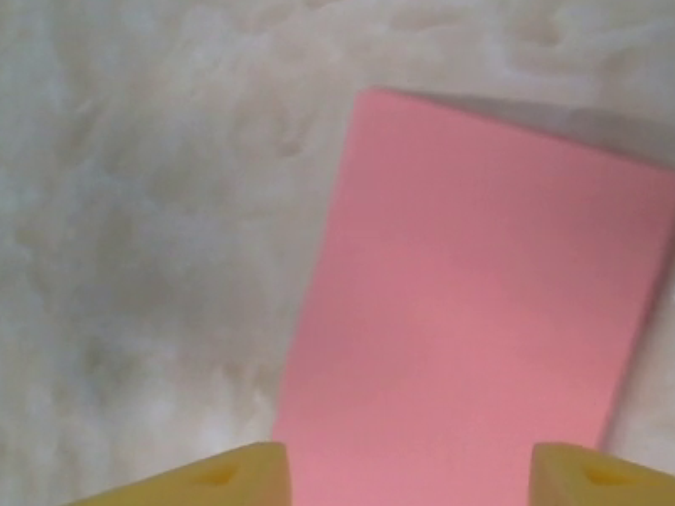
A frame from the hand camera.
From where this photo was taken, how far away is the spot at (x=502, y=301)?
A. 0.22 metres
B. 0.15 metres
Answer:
B
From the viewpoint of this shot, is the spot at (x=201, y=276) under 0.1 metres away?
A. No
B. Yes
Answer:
A
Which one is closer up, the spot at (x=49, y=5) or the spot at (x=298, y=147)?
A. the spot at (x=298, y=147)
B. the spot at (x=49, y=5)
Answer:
A
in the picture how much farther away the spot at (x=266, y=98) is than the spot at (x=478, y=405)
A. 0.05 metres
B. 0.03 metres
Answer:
A
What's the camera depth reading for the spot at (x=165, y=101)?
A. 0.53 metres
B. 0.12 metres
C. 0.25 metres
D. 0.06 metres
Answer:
C
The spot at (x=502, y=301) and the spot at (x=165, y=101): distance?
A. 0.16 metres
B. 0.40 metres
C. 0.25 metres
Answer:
A
